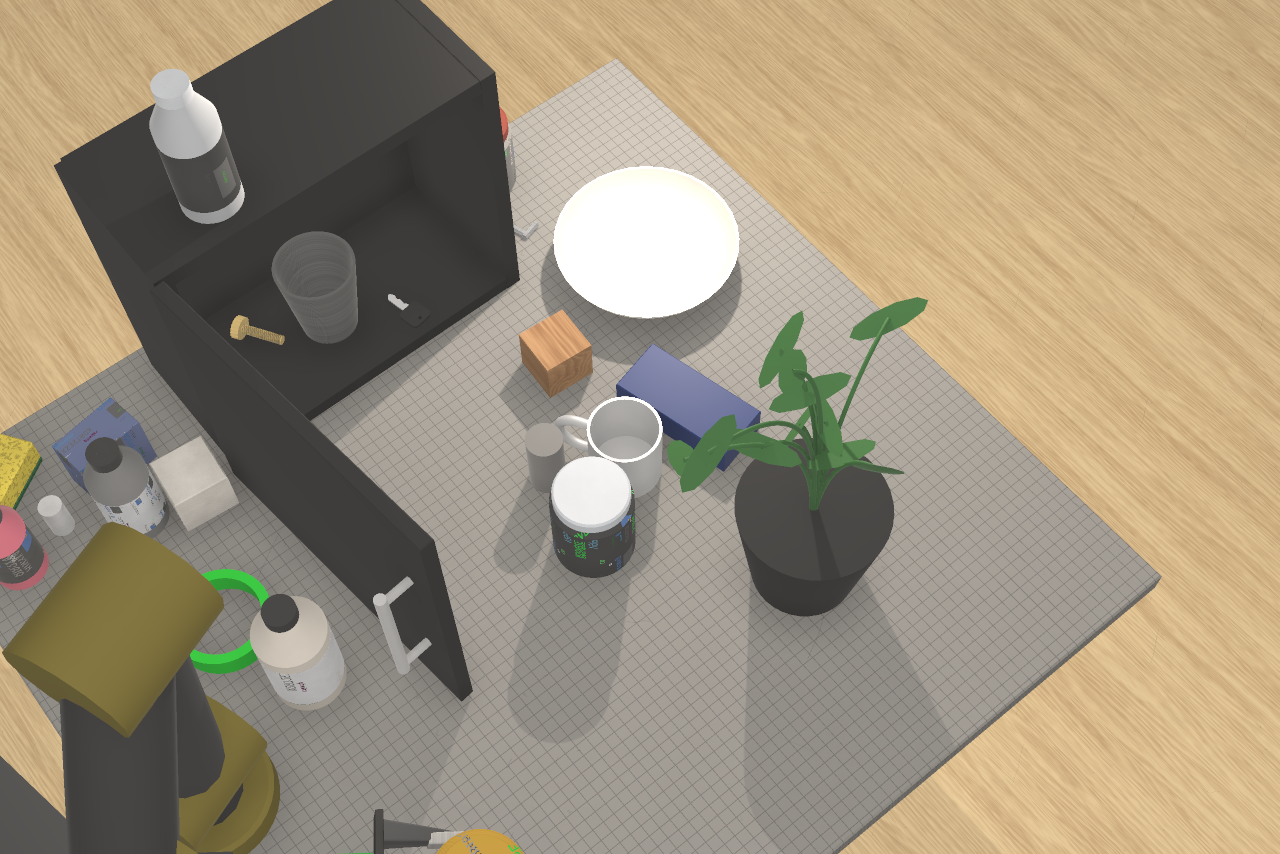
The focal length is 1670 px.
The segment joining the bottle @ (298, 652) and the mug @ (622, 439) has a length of 0.4 metres.
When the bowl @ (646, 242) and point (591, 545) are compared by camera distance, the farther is the bowl @ (646, 242).
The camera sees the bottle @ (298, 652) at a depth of 1.4 metres.
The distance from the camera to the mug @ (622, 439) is 1.6 metres.
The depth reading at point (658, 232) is 1.8 metres.
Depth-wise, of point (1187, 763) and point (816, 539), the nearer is point (816, 539).
